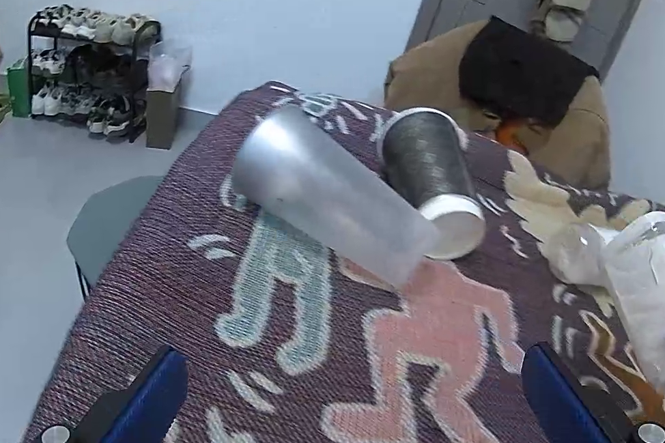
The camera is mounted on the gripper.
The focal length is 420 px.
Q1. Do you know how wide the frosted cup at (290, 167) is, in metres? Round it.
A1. approx. 0.07 metres

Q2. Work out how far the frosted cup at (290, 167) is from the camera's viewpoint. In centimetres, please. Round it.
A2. approx. 30 centimetres

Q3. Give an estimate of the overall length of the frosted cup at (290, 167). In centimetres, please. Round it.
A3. approx. 15 centimetres

